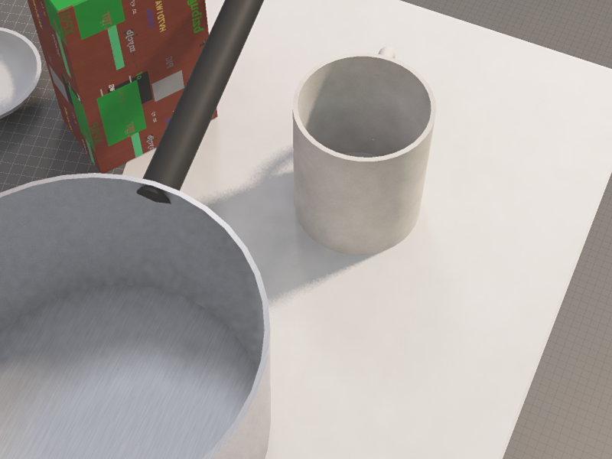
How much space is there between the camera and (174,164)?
570 mm

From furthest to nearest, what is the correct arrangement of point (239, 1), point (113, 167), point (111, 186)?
point (113, 167) > point (239, 1) > point (111, 186)

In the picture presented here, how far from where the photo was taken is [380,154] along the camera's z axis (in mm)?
714

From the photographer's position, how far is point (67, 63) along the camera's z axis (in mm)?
628

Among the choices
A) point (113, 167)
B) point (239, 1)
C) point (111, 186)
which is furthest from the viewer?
point (113, 167)

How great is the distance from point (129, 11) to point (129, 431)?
25.2cm

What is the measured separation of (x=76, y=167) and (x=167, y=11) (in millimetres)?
144

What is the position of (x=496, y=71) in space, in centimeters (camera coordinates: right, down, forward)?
(14.4, -11.9, 76.7)

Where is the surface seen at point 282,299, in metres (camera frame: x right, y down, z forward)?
(-0.015, 0.045, 0.655)

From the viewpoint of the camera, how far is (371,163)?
59.2 centimetres

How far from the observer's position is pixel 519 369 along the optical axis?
627 millimetres

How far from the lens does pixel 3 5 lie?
805 millimetres

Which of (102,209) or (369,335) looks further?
(369,335)

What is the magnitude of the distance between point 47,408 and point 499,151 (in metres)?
0.355

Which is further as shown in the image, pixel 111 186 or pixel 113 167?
pixel 113 167

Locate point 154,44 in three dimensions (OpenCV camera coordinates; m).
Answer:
(-0.097, -0.118, 0.648)

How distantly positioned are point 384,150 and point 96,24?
0.713 feet

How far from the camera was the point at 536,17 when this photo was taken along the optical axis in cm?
178.7

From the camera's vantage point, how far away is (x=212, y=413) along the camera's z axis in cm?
60.5

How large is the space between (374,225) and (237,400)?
140mm

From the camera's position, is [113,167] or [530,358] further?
[113,167]

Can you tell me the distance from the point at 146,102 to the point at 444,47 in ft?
0.794

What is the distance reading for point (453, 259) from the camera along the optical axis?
0.672 m
